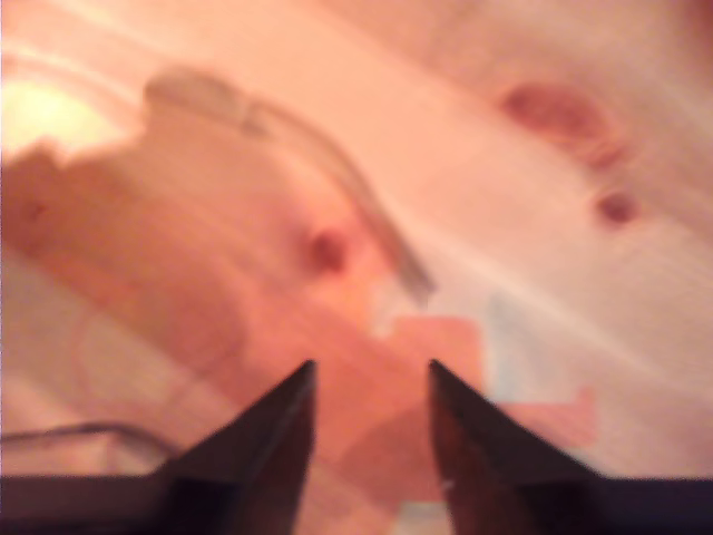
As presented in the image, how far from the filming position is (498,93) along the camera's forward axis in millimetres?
186

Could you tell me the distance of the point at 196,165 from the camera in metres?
0.188

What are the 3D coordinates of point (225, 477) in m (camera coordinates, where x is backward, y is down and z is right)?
(-0.077, 0.032, -0.021)

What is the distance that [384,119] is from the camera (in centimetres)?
18.7

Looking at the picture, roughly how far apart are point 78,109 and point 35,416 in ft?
0.375

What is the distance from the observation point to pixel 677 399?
0.570 ft

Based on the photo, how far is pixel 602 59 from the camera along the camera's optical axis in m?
0.186

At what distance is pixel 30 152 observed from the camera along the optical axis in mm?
191

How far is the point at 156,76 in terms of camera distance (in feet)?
0.629

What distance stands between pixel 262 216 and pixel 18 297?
0.310 feet

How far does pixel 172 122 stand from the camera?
190mm

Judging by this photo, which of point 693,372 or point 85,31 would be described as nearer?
point 693,372

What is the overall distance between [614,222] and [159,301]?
16.6 centimetres

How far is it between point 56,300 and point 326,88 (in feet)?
0.415

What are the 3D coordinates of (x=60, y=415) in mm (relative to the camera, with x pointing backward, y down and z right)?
(-182, 52, -109)

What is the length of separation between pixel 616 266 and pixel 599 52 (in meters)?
0.079

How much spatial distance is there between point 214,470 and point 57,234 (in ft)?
0.485

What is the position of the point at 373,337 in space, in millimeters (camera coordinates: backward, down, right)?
(-180, 24, 3)

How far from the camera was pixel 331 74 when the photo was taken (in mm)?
189
